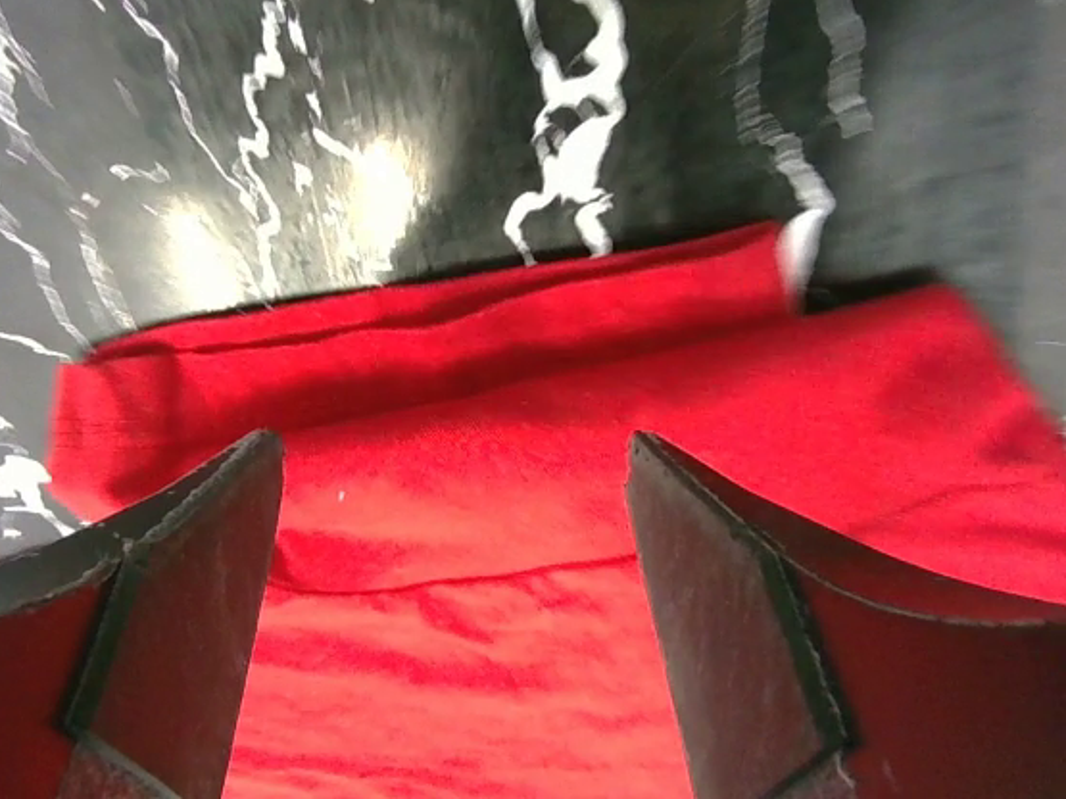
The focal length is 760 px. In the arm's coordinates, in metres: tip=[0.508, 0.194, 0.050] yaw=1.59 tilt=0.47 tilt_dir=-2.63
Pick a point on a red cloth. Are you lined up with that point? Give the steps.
Red cloth: at (458, 644)
Where the gripper would land: (479, 378)
Offset right in the image ~ -0.007 m
Offset up in the image ~ -0.093 m
Image right, in the arm's axes = (cos(yaw), sin(yaw)) = (cos(1.59), sin(1.59)) = (-0.019, 1.000)
Image up, in the arm's axes = (-sin(yaw), cos(yaw)) = (-1.000, -0.019)
Move = offset right * image right + offset up * image up = -0.007 * (-0.019, 1.000) + (-0.093) * (-1.000, -0.019) = (0.093, -0.005) m
Goal = tip + move = (0.508, 0.194) + (0.093, -0.005) = (0.601, 0.189) m
Length of the move = sqrt(0.093**2 + (-0.005)**2) = 0.093 m
Lined up (within 0.02 m)? 0.093 >= 0.02, so no
